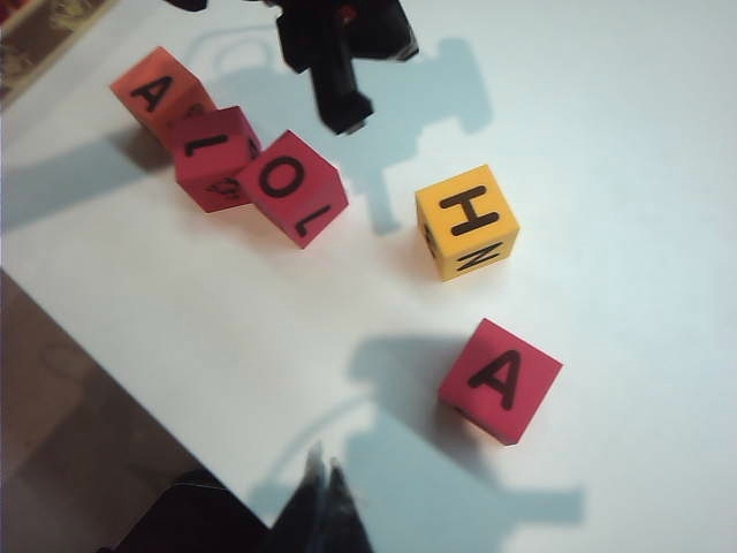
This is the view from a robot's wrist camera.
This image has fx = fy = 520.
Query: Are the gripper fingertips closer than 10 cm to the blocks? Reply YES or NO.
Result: NO.
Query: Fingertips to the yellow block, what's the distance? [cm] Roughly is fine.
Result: 25
